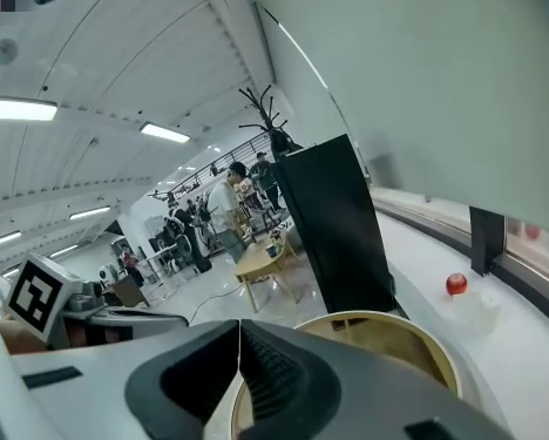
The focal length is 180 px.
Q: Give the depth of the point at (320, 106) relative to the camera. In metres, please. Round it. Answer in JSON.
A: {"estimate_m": 1.4}
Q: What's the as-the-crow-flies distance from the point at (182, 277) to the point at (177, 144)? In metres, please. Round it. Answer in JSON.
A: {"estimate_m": 3.1}
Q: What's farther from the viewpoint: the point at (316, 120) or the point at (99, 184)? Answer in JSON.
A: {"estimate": "point at (99, 184)"}
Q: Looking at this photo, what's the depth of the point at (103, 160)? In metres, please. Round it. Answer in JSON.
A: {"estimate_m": 2.3}
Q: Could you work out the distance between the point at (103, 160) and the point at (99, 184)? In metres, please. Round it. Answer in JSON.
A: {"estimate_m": 0.9}
